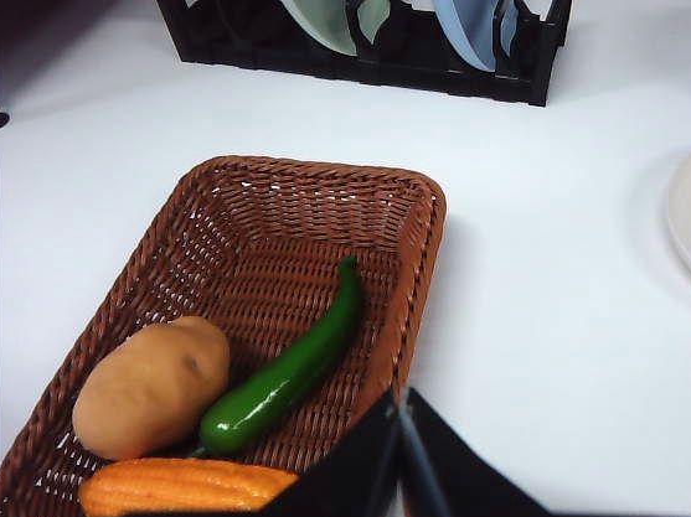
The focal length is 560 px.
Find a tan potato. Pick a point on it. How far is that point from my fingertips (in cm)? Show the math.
Where the fingertips would meet: pixel (405, 429), depth ≈ 12.3 cm
Tan potato: pixel (144, 399), depth ≈ 29.1 cm
Ahead = object depth − fingertip depth = 29.1 − 12.3 = 16.8 cm
Right of the fingertips ≈ -13.4 cm
Down from the fingertips ≈ 2.4 cm
Straight-line distance = √(ahead² + right² + down²) = √(16.8² + (-13.4)² + 2.4²) = 21.6 cm
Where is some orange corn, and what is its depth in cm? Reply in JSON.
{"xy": [151, 484], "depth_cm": 28.5}
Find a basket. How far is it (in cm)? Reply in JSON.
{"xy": [240, 251], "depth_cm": 43.6}
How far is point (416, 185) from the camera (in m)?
0.388
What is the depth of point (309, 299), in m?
0.401
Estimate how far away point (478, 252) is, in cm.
43.4
